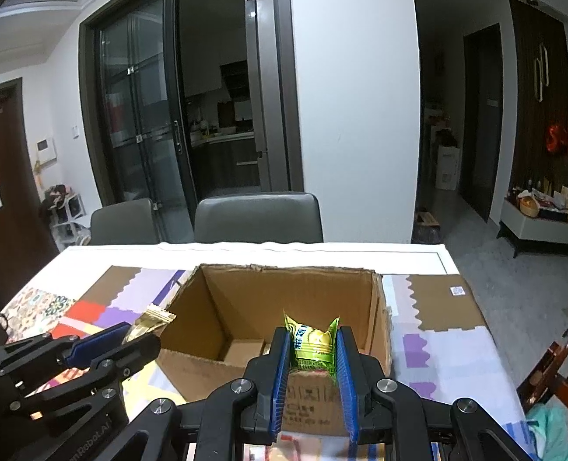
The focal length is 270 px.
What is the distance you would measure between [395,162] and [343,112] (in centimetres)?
35.7

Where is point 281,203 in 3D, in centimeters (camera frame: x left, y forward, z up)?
(0.8, 72.1, 7.1)

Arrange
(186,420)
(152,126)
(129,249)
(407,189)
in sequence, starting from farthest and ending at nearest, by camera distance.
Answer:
(152,126) > (407,189) > (129,249) > (186,420)

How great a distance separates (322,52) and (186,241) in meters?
1.53

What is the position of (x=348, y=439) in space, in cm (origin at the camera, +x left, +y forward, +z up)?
(-7.0, 23.9, -24.4)

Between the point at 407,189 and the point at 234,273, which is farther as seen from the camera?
the point at 407,189

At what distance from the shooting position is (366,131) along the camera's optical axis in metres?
1.20

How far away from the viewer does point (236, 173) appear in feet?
11.52

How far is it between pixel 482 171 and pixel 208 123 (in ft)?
11.69

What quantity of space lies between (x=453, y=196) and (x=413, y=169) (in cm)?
215.5

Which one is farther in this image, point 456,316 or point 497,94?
point 497,94

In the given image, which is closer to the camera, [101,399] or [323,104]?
[101,399]

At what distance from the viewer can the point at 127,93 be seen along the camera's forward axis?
145.2 cm

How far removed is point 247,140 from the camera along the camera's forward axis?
10.830 ft

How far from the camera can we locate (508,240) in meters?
1.82

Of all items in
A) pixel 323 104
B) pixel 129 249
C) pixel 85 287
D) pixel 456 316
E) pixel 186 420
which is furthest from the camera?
pixel 323 104

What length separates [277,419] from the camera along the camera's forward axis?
0.07 m

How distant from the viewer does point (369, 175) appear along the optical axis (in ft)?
4.26

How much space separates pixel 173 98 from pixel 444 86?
3429mm

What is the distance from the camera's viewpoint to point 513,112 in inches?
58.93

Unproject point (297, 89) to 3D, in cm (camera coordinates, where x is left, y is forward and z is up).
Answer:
(-5.0, 118.2, 68.5)

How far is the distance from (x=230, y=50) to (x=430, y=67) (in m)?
2.67

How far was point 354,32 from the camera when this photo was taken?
987 millimetres
